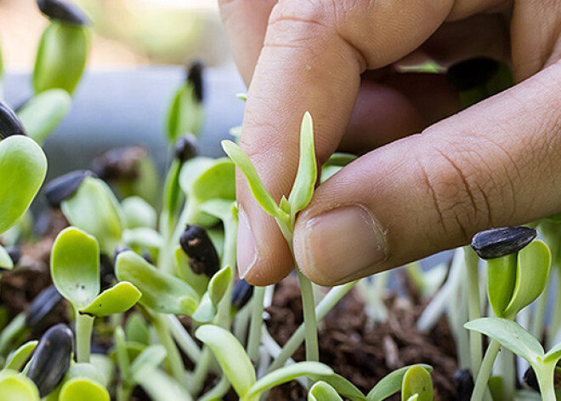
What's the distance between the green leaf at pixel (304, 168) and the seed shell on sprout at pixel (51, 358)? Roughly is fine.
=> ~6 centimetres
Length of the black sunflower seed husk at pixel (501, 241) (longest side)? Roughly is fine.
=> ~1 centimetre
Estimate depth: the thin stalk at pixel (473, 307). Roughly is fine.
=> ~20 centimetres
